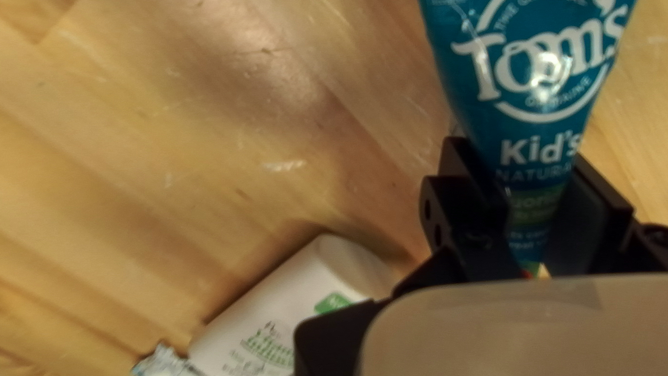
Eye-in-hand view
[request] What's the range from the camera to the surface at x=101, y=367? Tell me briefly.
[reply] 32.6 centimetres from the camera.
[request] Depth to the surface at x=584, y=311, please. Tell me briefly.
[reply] 7.6 centimetres.
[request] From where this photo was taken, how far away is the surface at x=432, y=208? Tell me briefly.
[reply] Looks like 14.1 centimetres.
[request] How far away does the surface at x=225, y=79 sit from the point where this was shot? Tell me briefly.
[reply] Somewhere near 18.2 centimetres.
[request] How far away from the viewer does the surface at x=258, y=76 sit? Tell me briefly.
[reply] The surface at x=258, y=76 sits about 18.1 centimetres away.
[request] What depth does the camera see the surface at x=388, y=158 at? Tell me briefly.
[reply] Approximately 20.8 centimetres.
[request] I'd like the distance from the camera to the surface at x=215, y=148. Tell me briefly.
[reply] Roughly 20.4 centimetres.
